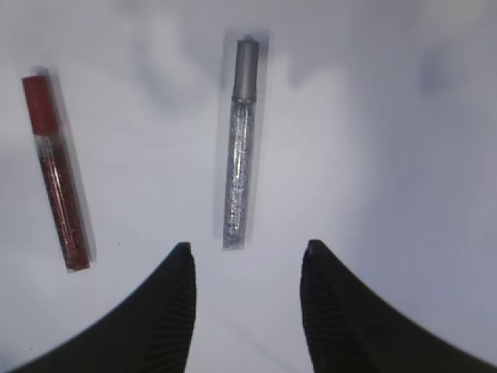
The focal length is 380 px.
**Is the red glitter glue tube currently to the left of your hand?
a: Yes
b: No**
a

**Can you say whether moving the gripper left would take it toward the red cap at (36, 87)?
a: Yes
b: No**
a

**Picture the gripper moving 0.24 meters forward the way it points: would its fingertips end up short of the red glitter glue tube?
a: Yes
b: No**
b

